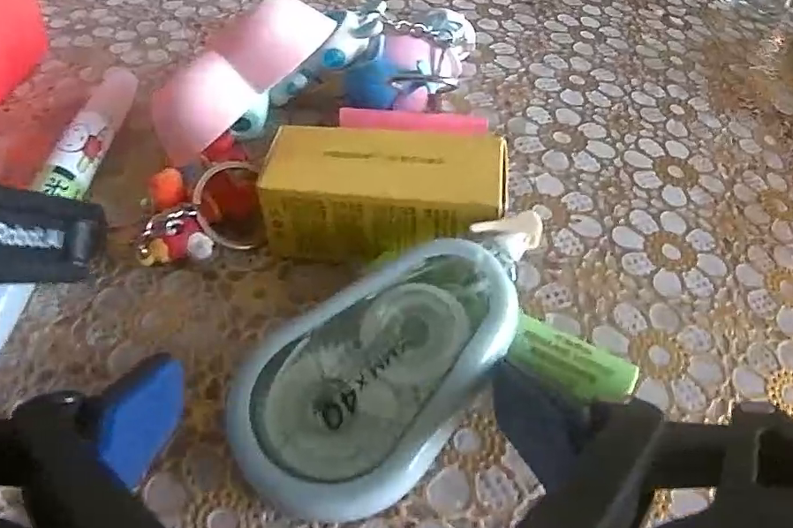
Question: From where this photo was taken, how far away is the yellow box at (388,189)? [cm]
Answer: 17.9cm

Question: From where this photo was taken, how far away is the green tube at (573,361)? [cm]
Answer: 16.0cm

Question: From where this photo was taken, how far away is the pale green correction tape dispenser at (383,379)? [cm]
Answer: 12.9cm

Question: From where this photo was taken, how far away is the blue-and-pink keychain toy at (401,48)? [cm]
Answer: 23.4cm

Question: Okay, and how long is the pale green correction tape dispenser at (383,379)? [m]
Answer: 0.066m

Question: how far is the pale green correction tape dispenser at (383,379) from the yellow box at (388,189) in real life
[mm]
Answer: 64mm

